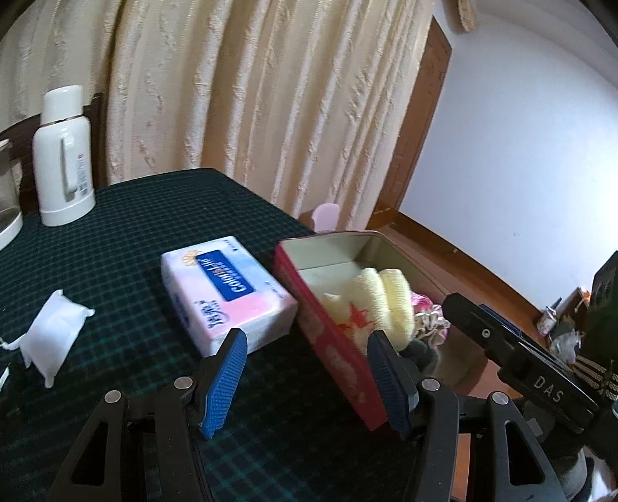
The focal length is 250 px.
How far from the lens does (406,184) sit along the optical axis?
2.344m

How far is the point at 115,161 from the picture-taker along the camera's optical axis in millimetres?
468

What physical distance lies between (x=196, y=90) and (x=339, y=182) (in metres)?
0.914

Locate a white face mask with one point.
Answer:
(52, 330)

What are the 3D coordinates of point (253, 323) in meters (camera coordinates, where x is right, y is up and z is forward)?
(-0.045, -0.059, 0.199)

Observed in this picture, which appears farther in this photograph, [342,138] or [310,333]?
[342,138]

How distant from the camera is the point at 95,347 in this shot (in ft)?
0.546

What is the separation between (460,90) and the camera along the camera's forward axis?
1734mm

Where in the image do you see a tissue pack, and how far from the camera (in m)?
(226,292), 0.211 m

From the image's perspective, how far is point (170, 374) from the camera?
17.8cm

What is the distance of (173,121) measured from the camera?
1.941 ft

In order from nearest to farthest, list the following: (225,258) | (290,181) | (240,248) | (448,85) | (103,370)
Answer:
(103,370)
(225,258)
(240,248)
(290,181)
(448,85)

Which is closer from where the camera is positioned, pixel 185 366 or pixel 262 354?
pixel 185 366

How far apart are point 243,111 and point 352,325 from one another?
0.726m

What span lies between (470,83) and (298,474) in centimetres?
276.5

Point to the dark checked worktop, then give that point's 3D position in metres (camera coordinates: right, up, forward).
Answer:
(111, 251), at (-0.275, 0.004, 0.278)

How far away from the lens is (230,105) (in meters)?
0.639

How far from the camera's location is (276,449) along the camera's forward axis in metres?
0.151

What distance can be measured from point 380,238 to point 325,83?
0.784 metres

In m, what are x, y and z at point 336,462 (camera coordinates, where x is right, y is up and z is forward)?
(0.022, -0.166, 0.150)
